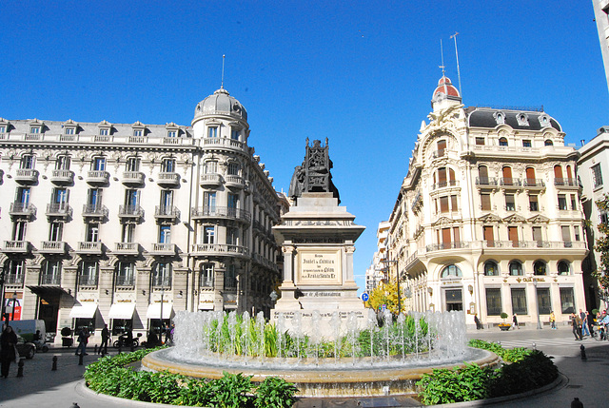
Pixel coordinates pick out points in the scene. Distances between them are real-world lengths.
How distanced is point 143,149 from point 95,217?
25.1ft

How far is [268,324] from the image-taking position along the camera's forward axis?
11547mm

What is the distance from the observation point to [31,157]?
42.7 m

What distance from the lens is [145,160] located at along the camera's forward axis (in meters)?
43.3

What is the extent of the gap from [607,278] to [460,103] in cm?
2726

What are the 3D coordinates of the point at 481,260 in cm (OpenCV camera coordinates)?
(1683, 532, 4278)

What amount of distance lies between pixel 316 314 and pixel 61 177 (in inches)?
1492

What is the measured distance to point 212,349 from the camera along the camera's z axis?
41.4ft

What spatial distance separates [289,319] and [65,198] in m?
36.3

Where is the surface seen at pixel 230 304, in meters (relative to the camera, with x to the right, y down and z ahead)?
(-6.86, 9.39, 42.00)

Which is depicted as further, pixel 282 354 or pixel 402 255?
pixel 402 255

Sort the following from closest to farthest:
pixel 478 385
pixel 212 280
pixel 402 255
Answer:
1. pixel 478 385
2. pixel 212 280
3. pixel 402 255

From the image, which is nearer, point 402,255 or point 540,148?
point 540,148

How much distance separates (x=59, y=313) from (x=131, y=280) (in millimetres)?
6724

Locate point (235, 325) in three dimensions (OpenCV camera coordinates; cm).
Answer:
(-179, 316, 1170)

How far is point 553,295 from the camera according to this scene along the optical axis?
139 feet

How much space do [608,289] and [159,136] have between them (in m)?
43.7

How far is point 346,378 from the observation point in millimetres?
9062

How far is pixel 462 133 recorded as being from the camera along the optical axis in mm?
45188

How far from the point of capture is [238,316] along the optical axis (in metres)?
12.8

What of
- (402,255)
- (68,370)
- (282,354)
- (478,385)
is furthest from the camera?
(402,255)

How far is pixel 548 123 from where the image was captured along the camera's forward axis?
4712cm

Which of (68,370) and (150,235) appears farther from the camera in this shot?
(150,235)
